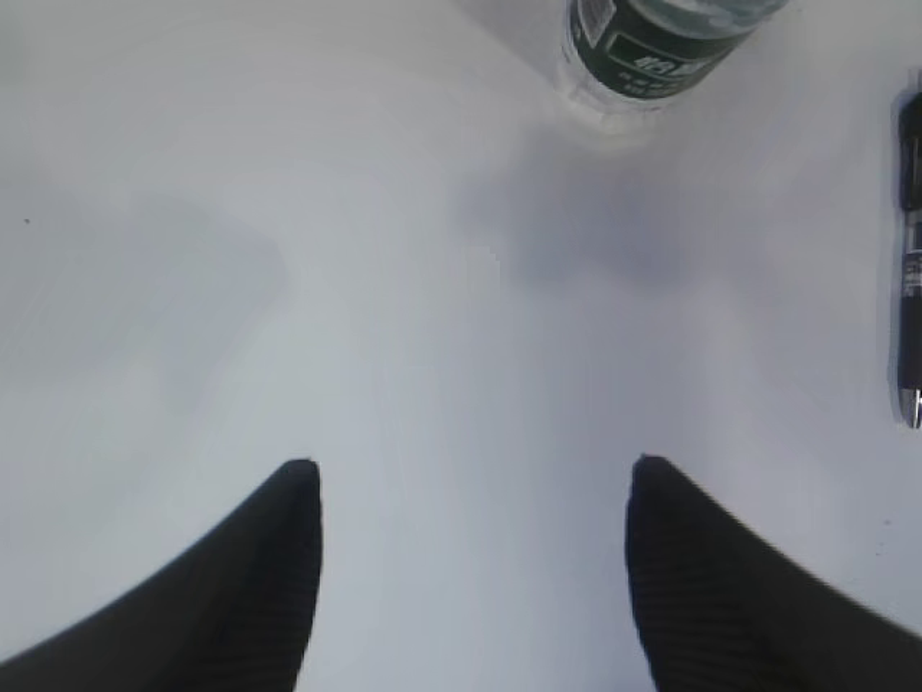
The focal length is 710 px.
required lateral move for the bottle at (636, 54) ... right
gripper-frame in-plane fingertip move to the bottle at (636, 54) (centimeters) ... right: 5.1, up: 7.1
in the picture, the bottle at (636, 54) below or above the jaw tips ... above
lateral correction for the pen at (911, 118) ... right
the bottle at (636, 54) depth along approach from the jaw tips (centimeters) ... 13.5
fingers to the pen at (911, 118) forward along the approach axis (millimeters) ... 191
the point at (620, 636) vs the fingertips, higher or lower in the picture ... lower
